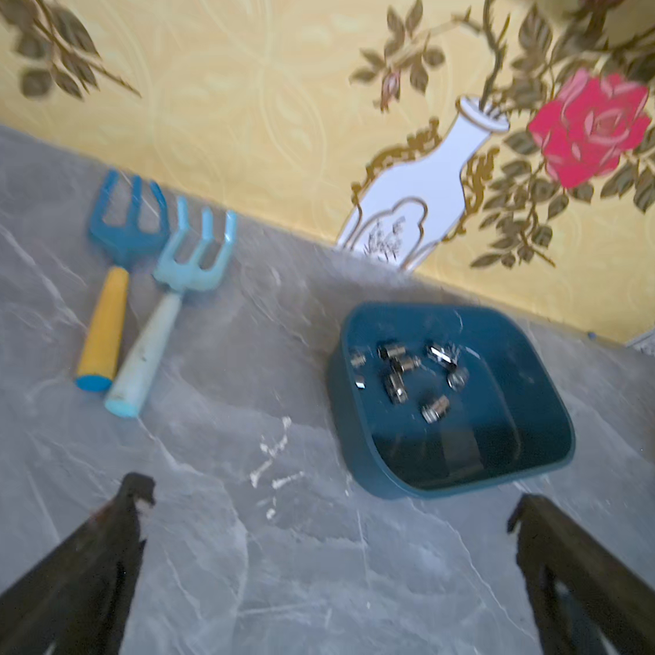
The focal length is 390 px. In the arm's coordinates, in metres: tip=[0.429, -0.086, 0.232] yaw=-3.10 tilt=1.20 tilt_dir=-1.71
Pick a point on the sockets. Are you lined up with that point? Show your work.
Sockets: at (396, 391)
Spot straight below the gripper: (185, 593)
Error right in the image: about 0.176 m
Error up in the image: about 0.163 m
Image right, in the arm's axes = (cos(yaw), sin(yaw)) = (cos(-3.10), sin(-3.10)) = (-0.999, -0.042)
Image up, in the arm's axes = (-sin(yaw), cos(yaw)) = (0.042, -0.999)
Move = error right * image right + error up * image up = 0.176 * (-0.999, -0.042) + 0.163 * (0.042, -0.999) = (-0.169, -0.170) m
Target = tip + move = (0.429, -0.086) + (-0.169, -0.170) = (0.260, -0.256) m
Length of the move = sqrt((-0.169)^2 + (-0.170)^2) = 0.240 m
Lined up (within 0.02 m)? 0.240 >= 0.02, so no
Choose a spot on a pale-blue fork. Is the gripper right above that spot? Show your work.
Pale-blue fork: at (193, 259)
Spot straight below the gripper: (185, 593)
Error right in the image: about -0.048 m, after correcting for the viewing angle (in raw pixels, the point is right of the landing spot)
Error up in the image: about 0.257 m
Image right, in the arm's axes = (cos(yaw), sin(yaw)) = (cos(-3.10), sin(-3.10)) = (-0.999, -0.042)
Image up, in the arm's axes = (-sin(yaw), cos(yaw)) = (0.042, -0.999)
Move = error right * image right + error up * image up = -0.048 * (-0.999, -0.042) + 0.257 * (0.042, -0.999) = (0.059, -0.255) m
Target = tip + move = (0.429, -0.086) + (0.059, -0.255) = (0.488, -0.341) m
Length of the move = sqrt(0.059^2 + (-0.255)^2) = 0.262 m
Lined up (within 0.02 m)? 0.262 >= 0.02, so no
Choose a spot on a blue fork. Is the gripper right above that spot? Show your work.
Blue fork: at (125, 230)
Spot straight below the gripper: (185, 593)
Error right in the image: about -0.117 m
Error up in the image: about 0.270 m
Image right, in the arm's axes = (cos(yaw), sin(yaw)) = (cos(-3.10), sin(-3.10)) = (-0.999, -0.042)
Image up, in the arm's axes = (-sin(yaw), cos(yaw)) = (0.042, -0.999)
Move = error right * image right + error up * image up = -0.117 * (-0.999, -0.042) + 0.270 * (0.042, -0.999) = (0.128, -0.265) m
Target = tip + move = (0.429, -0.086) + (0.128, -0.265) = (0.557, -0.351) m
Length of the move = sqrt(0.128^2 + (-0.265)^2) = 0.294 m
Lined up (within 0.02 m)? 0.294 >= 0.02, so no
